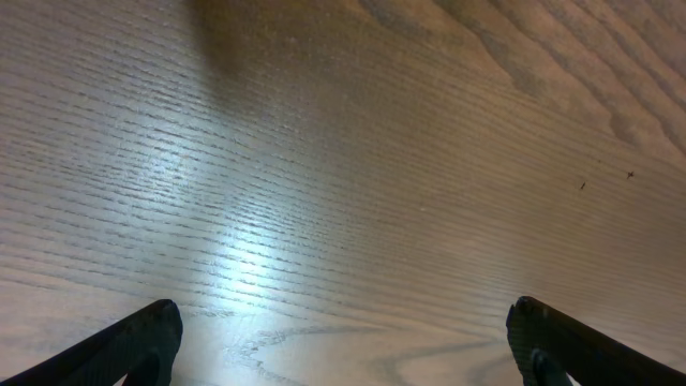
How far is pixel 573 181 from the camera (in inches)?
9.09

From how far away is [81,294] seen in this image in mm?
187

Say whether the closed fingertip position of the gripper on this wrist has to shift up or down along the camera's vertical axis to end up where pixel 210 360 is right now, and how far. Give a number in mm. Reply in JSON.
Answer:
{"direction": "down", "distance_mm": 77}

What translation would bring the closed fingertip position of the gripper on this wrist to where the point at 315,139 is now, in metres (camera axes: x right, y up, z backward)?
(-0.014, 0.061, -0.082)

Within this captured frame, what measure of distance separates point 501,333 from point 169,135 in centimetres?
28.7

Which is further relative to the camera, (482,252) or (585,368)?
(482,252)

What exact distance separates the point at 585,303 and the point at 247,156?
30.8 centimetres

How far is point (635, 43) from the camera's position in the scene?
19.4 centimetres

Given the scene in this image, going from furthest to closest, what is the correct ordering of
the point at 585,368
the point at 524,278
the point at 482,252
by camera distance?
1. the point at 524,278
2. the point at 482,252
3. the point at 585,368

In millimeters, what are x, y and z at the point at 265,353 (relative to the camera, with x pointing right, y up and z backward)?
(-55, -109, -238)

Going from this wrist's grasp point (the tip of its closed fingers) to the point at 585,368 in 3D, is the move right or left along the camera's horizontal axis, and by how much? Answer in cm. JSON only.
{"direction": "right", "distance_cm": 4.7}

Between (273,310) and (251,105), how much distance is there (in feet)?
0.426

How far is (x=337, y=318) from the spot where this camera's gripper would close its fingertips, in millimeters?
152

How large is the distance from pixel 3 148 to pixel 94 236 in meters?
0.052

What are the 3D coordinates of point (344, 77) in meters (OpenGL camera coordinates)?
(-0.001, 0.056, -0.166)

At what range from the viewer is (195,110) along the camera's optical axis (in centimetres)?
15.8

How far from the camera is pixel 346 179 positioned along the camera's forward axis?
192mm

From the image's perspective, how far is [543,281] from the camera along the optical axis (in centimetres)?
27.2

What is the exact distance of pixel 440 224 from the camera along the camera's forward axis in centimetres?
22.1

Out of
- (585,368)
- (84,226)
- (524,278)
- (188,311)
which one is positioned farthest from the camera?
(524,278)

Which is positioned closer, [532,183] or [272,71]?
[272,71]

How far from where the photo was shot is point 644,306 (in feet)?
1.058

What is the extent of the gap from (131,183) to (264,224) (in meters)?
0.067

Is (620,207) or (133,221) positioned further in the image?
(620,207)

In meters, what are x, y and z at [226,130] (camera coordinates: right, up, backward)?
(-0.057, 0.030, -0.165)

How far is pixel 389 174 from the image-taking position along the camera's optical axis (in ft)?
0.644

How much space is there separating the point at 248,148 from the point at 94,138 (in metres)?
0.066
